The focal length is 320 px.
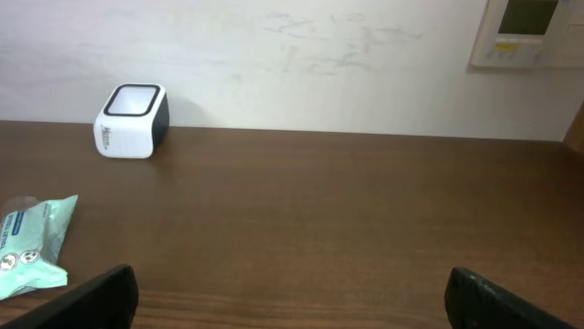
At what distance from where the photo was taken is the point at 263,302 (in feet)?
0.94

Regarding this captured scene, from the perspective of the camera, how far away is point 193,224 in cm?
37.6

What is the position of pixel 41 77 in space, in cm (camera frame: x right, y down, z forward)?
(-46.9, -16.2, 58.4)

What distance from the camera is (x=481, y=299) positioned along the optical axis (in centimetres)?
7.8

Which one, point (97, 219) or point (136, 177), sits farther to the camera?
point (136, 177)

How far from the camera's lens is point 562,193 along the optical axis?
1.554 ft

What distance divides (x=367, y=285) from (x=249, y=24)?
0.45 meters

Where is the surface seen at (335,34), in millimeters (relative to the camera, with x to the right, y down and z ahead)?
(76, -226, 553)

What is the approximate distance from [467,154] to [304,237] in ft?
1.26

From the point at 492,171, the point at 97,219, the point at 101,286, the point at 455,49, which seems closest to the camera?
the point at 101,286

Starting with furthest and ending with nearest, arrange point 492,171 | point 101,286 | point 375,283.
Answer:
point 492,171
point 375,283
point 101,286

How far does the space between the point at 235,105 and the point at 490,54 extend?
0.48 metres

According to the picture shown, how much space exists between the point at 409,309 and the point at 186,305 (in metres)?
0.20

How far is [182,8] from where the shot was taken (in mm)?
531

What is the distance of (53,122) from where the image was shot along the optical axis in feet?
2.04

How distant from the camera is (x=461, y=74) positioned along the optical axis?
1.924 ft

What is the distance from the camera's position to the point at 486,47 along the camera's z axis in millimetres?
563

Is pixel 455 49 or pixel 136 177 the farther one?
pixel 455 49

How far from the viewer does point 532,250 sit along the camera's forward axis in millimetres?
363

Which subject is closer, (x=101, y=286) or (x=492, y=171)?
(x=101, y=286)

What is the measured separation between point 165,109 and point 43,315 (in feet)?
1.77

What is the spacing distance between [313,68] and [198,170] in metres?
0.28

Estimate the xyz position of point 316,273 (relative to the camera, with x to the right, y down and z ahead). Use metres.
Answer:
(0.024, 0.110, 0.317)
